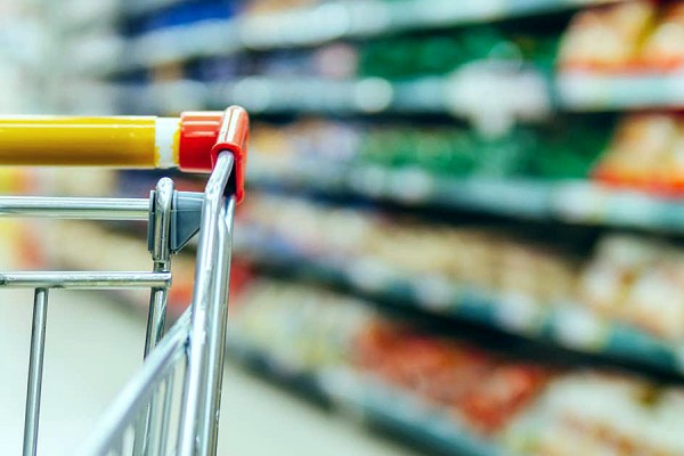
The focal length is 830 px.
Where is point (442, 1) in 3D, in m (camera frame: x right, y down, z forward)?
(0.30, -0.68, 2.49)

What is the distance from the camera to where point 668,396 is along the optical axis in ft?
6.98

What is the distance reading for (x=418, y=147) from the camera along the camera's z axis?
9.14 feet

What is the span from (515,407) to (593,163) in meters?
0.73

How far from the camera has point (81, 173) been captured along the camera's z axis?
5328mm

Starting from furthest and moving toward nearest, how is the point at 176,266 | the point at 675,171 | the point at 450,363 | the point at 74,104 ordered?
the point at 74,104, the point at 176,266, the point at 450,363, the point at 675,171

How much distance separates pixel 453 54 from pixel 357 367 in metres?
1.10

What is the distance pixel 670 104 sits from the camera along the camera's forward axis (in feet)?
6.26

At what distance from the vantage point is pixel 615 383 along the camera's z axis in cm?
222

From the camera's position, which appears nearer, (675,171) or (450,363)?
(675,171)

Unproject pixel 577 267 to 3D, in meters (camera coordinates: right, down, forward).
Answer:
(0.71, 0.12, 2.49)

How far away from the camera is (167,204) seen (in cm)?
82

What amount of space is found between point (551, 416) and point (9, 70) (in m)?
5.52

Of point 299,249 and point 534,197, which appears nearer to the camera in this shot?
point 534,197

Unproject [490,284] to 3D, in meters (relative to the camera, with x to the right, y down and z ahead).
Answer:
(0.44, 0.17, 2.46)

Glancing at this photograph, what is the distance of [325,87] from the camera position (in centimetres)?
305

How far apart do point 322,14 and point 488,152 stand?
936mm

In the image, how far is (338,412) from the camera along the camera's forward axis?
117 inches

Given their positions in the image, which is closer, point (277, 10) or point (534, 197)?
point (534, 197)

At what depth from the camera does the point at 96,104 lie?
521 centimetres

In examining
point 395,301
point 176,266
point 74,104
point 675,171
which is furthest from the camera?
point 74,104

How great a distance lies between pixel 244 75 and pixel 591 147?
76.7 inches

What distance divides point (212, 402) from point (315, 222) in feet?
8.65
